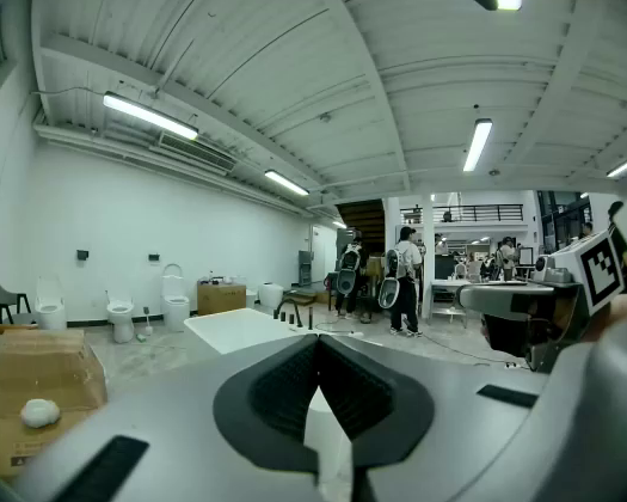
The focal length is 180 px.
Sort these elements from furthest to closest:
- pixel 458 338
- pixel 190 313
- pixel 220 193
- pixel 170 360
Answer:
pixel 220 193, pixel 190 313, pixel 458 338, pixel 170 360

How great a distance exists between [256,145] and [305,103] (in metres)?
0.96

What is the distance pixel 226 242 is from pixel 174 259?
115.3 centimetres

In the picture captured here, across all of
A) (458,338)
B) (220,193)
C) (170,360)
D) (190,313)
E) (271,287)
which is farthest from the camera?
(271,287)

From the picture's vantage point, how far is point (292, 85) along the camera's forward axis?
4.933ft

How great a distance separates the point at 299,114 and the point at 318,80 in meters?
0.58

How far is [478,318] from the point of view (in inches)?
112.24

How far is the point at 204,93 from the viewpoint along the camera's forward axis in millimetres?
1490

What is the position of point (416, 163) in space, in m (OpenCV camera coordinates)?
(1.927, -1.641, 2.903)

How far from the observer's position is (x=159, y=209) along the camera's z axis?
2.58 m

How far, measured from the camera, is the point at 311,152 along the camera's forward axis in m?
2.90

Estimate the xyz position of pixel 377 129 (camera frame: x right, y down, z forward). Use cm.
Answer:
(90.2, -170.0, 215.5)

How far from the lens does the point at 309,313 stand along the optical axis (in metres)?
1.53

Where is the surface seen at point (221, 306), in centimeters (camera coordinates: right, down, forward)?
(-153.8, 93.9, 279.7)

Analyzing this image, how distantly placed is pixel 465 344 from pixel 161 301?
4.81m

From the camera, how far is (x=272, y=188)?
14.567 feet

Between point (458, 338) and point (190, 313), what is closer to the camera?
point (458, 338)

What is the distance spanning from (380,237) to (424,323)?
274.2cm

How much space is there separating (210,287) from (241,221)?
180.9 cm

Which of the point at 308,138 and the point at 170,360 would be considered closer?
the point at 170,360

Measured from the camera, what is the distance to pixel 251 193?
3768 mm

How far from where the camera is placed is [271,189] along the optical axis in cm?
453.5

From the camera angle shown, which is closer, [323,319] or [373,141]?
[373,141]
